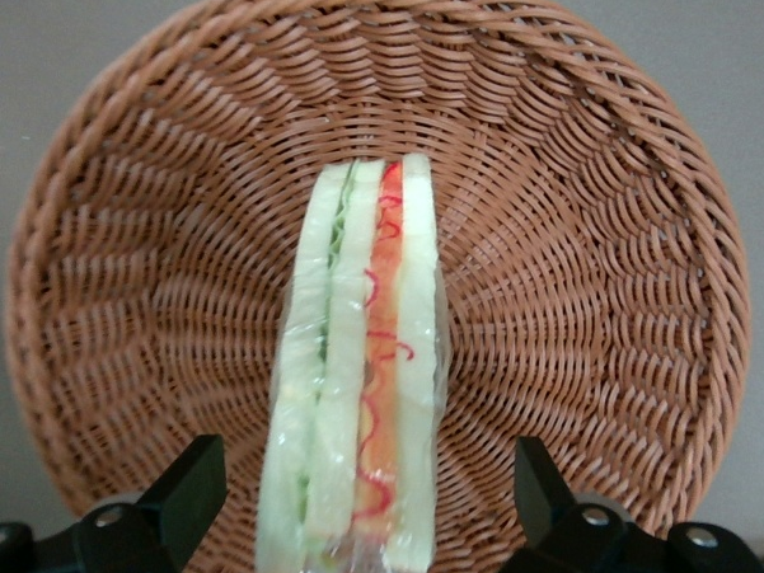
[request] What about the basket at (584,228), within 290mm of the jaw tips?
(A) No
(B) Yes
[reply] (B)
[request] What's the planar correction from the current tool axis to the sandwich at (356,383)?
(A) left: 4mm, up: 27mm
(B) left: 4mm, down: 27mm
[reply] (A)
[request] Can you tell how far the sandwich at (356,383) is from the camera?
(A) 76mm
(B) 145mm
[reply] (B)
